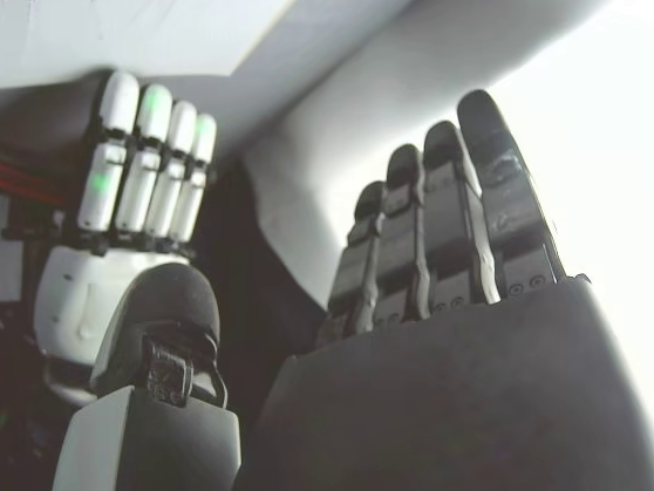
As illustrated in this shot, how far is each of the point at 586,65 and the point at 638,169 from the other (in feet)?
0.322

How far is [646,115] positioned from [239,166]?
487 millimetres

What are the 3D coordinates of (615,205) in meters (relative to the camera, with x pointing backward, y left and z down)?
(-0.323, -0.259, -0.036)

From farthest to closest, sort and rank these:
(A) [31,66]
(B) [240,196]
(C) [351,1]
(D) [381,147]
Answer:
1. (B) [240,196]
2. (D) [381,147]
3. (C) [351,1]
4. (A) [31,66]

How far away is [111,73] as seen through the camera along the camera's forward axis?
23.2cm

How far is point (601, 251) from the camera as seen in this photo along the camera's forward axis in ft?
1.120

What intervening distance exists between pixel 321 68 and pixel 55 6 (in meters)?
0.274

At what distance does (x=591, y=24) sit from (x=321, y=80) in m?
0.262

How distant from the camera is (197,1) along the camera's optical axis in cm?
20.9

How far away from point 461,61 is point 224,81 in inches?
8.24

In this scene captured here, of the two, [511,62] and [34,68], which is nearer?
[34,68]

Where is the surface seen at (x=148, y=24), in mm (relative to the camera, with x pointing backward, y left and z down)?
(-207, 89, -111)

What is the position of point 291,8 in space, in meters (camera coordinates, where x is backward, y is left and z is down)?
(-0.264, 0.023, -0.155)

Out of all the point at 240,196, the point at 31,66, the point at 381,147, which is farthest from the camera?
the point at 240,196

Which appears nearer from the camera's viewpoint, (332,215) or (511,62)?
(511,62)

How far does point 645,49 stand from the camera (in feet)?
0.898

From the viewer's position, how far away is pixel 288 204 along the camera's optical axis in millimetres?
533

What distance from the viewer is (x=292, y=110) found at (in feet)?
1.589

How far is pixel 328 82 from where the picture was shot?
17.26 inches

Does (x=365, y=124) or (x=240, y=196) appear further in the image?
(x=240, y=196)

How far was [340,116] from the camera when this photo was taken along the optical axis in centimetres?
44.2

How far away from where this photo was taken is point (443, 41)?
0.355 meters

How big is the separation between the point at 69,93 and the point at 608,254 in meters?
0.430
